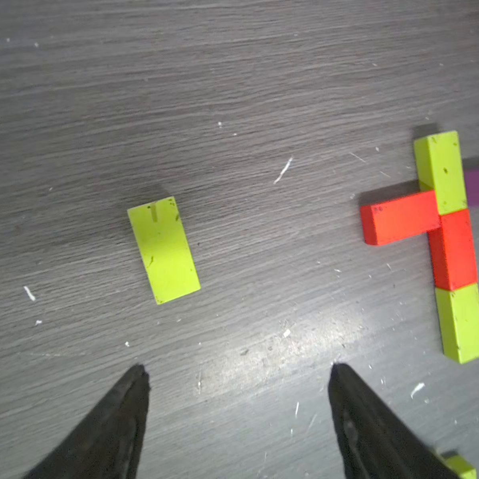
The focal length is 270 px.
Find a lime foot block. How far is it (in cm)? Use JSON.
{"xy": [157, 223], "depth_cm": 16.9}
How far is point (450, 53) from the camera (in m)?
0.228
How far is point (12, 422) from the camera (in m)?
0.168
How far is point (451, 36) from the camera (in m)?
0.228
